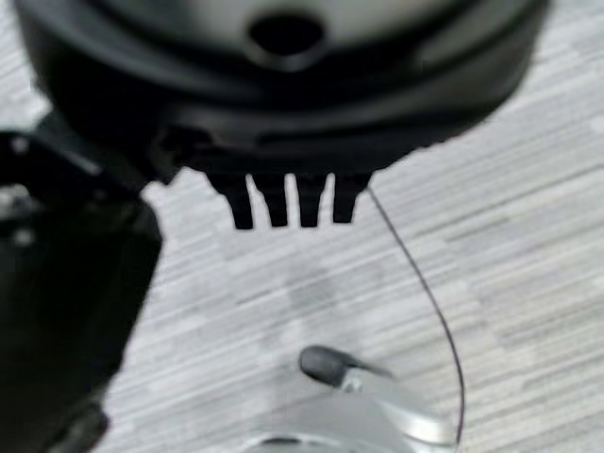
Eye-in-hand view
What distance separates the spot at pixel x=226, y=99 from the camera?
5.5 centimetres.
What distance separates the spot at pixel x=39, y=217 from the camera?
8.9 centimetres.
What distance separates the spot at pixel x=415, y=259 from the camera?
63.2 centimetres.
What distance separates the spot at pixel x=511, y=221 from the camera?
62.2 centimetres.
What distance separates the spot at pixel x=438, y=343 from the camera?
60.4 centimetres.
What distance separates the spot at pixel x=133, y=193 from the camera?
10.4 centimetres.
